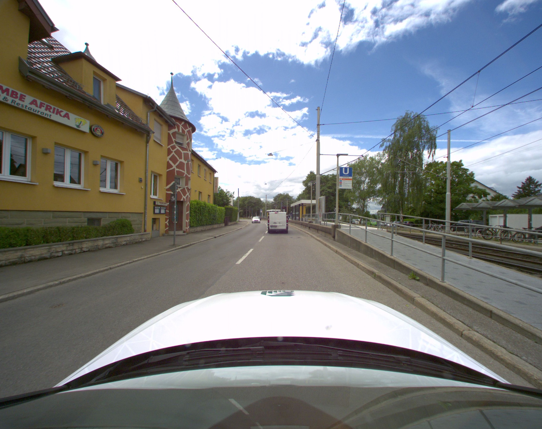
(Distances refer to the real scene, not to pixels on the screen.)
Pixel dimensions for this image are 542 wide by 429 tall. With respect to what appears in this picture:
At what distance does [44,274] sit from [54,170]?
15.0ft

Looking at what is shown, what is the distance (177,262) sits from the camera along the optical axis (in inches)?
263

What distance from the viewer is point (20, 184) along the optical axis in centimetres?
670

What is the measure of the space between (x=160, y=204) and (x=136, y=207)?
2063 mm

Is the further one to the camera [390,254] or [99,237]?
[99,237]

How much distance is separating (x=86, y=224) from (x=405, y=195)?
28876mm

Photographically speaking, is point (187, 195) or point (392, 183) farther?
point (392, 183)

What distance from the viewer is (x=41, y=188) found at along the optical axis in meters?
7.19

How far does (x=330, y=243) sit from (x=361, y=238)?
2367mm

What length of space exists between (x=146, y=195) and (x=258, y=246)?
7.10 meters

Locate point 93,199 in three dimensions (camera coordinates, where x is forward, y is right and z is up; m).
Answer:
(8.88, -7.92, 0.59)

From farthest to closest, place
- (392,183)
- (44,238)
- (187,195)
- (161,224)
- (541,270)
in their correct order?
(392,183) > (187,195) > (161,224) > (44,238) > (541,270)

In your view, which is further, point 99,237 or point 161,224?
point 161,224

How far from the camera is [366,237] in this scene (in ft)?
24.2

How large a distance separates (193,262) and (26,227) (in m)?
5.63

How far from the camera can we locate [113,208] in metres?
9.76

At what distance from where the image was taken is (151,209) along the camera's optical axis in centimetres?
1217

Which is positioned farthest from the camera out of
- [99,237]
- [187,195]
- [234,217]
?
[234,217]

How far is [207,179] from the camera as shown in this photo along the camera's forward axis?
2832 cm

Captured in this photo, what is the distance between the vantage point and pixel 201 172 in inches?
1026

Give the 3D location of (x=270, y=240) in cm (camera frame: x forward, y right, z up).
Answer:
(1273, -30, -169)

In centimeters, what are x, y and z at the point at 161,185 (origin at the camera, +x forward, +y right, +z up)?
(1342, -750, 178)

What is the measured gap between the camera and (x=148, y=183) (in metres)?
11.9
